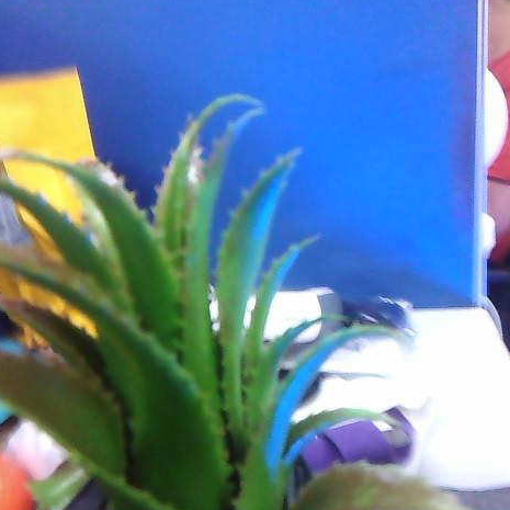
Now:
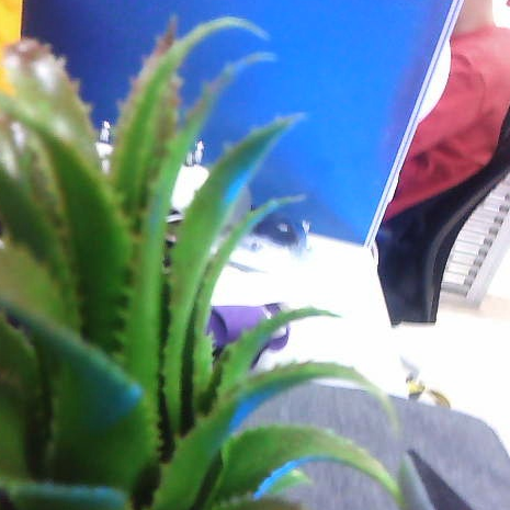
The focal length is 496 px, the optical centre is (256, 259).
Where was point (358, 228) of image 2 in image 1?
[462, 288]
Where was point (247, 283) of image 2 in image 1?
[359, 391]
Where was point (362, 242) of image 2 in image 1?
[471, 302]
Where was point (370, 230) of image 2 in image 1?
[474, 286]
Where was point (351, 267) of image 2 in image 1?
[466, 337]
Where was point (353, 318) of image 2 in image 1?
[482, 399]
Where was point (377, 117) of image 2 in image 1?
[441, 182]
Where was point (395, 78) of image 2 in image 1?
[444, 142]
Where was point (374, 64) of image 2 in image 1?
[418, 137]
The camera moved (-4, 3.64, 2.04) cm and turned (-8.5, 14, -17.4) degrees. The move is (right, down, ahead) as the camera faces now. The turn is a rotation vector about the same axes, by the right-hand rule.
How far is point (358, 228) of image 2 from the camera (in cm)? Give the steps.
Match in image 1: (462, 288)
Lens distortion: small
With the camera's turn undone = (462, 288) rotated by (8.5, -14, 17.4) degrees = (326, 254)
Disparity in x = 326 - 358 = -32 px
Pixels from centre = 326 - 256 = 70 px
Depth = (focal length * move right - pixels from centre * move ahead) / disparity = (496 * (-4) - 70 * 2.04) / (-32) = (-1984 - 142.8) / (-32) = -2126.8 / (-32) = 66.5 cm
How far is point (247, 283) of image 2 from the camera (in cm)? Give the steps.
Match in image 1: (359, 391)
Lens distortion: small
With the camera's turn undone = (359, 391) rotated by (8.5, -14, 17.4) degrees = (205, 320)
Disparity in x = 205 - 247 = -42 px
Pixels from centre = 205 - 256 = -51 px
Depth = (focal length * move right - pixels from centre * move ahead) / disparity = (496 * (-4) - (-51) * 2.04) / (-42) = (-1984 - (-104.04)) / (-42) = -1879.96 / (-42) = 44.8 cm
